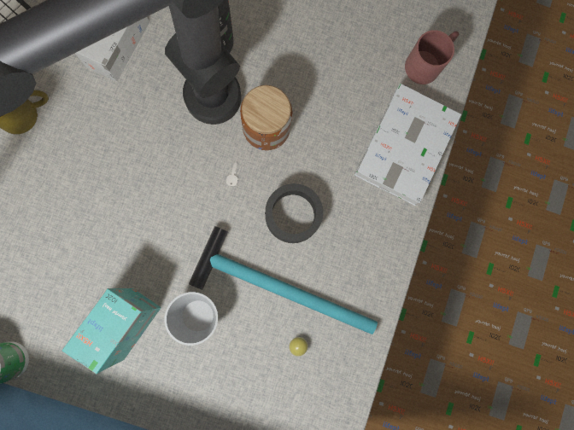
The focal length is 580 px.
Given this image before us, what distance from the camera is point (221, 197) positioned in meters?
1.046

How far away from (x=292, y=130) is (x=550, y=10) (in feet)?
4.128

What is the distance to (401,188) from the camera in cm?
102.4

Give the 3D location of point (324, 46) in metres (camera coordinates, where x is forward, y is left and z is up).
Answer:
(1.088, -0.071, 0.320)

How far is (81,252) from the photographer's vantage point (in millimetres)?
1025

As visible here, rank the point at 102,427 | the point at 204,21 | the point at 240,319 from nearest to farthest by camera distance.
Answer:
the point at 204,21 < the point at 102,427 < the point at 240,319

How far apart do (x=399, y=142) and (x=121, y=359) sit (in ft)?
1.998

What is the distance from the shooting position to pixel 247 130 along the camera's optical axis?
97.6 cm

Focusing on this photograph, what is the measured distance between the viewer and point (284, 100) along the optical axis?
3.111ft

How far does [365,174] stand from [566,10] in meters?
1.275

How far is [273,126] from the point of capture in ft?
3.091

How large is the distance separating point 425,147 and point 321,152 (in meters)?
0.191

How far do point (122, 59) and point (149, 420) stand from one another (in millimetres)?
630

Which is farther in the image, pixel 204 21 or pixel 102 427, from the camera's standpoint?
pixel 102 427

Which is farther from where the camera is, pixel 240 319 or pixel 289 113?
pixel 240 319

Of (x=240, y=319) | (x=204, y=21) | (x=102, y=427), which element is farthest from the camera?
(x=240, y=319)

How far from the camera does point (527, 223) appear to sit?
1745 millimetres

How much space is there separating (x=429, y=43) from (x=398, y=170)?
0.248 meters

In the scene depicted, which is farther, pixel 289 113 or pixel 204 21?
pixel 289 113

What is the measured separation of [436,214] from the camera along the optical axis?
1739mm

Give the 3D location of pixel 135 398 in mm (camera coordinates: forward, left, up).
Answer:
(998, 257, -312)

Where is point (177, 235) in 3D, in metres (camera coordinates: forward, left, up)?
(1.035, 0.194, -0.035)

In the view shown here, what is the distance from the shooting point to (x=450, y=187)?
5.745 feet
